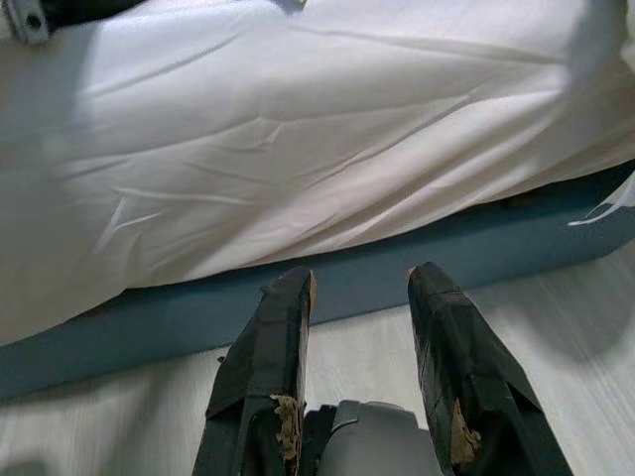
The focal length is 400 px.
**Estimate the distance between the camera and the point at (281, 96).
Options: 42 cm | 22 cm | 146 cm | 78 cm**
22 cm

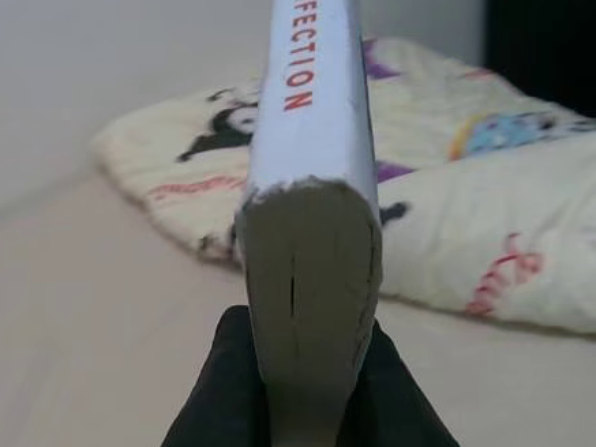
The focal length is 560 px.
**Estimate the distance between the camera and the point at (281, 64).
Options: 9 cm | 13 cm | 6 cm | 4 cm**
9 cm

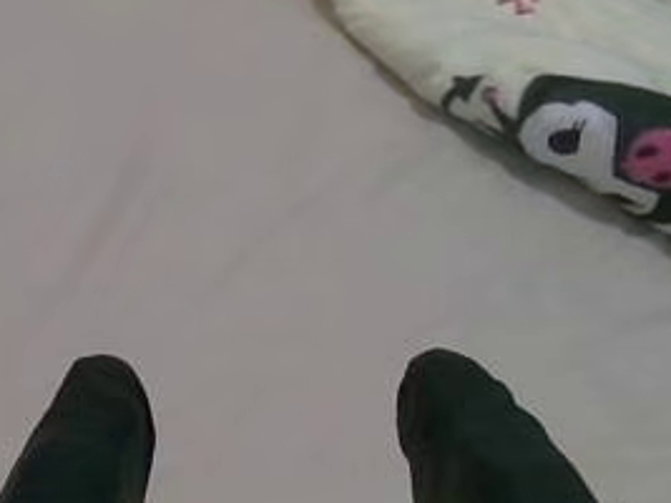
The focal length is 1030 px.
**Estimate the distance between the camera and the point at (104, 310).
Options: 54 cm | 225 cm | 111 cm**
54 cm

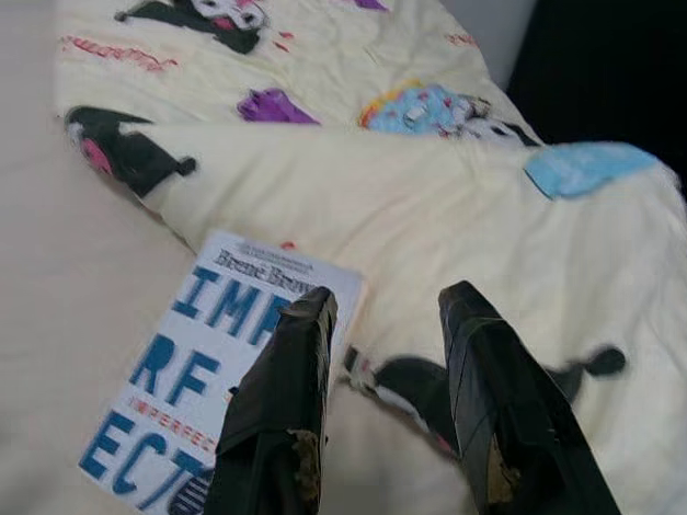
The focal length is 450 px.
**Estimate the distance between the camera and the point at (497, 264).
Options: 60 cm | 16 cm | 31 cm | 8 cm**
31 cm

